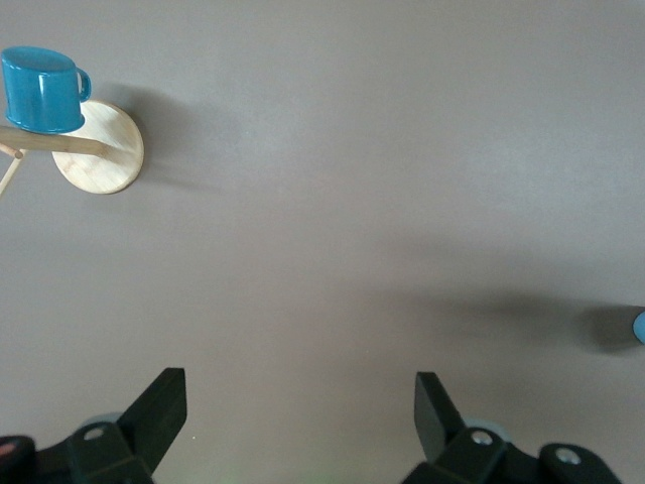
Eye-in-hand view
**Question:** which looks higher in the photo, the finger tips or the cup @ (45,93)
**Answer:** The cup @ (45,93).

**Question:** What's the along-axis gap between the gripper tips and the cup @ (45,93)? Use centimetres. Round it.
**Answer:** 27 centimetres.

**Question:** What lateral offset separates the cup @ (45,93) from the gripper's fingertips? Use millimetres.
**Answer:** Left 288 millimetres.

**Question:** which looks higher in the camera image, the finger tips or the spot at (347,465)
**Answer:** The finger tips.

